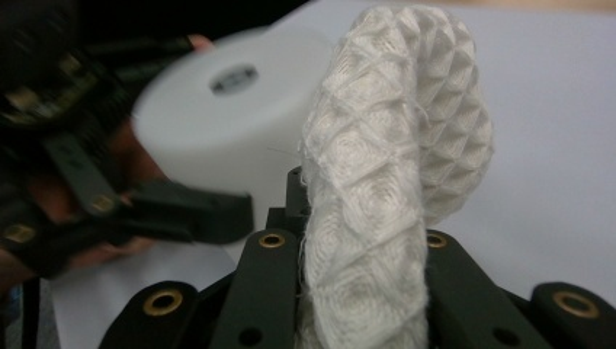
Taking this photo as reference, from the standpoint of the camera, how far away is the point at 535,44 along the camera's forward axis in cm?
29.1

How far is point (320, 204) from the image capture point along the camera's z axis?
0.069m

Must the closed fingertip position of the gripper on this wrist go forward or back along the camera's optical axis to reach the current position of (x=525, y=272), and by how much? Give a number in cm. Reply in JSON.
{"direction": "forward", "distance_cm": 4.8}

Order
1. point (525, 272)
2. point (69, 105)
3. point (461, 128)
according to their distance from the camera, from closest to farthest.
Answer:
point (461, 128), point (69, 105), point (525, 272)

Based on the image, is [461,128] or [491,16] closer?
[461,128]

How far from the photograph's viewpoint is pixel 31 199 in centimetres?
10.5

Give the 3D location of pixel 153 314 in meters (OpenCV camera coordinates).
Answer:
(-0.028, 0.026, 0.057)

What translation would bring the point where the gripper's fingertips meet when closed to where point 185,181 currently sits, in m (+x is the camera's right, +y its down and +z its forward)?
(-0.053, -0.004, 0.001)

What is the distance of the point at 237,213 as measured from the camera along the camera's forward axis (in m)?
0.109

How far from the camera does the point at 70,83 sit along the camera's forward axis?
0.135 metres

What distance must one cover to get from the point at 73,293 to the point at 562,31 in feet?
1.550

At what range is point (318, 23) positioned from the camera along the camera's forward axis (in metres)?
0.459

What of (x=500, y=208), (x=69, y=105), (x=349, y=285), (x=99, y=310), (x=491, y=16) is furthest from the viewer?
(x=491, y=16)

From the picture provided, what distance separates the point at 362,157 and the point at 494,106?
0.763 ft

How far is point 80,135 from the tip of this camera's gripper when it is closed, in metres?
0.106

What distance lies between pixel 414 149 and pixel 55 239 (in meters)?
0.114

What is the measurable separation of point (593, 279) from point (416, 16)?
15.8 cm

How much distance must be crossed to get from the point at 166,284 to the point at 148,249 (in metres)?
0.202

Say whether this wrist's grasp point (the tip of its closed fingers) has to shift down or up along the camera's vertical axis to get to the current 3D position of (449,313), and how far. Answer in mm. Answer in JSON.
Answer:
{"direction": "down", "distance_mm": 19}

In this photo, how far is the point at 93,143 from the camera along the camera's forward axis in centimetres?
13.4

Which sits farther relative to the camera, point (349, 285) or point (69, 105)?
point (69, 105)

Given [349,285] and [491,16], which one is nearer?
[349,285]

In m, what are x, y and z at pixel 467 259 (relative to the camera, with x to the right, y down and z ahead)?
(0.037, 0.020, 0.072)

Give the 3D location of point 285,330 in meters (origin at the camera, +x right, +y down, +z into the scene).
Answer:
(-0.004, 0.026, 0.052)

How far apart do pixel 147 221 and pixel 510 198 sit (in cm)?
19.7

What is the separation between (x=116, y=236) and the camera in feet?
0.363

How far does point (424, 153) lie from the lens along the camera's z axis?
0.102m
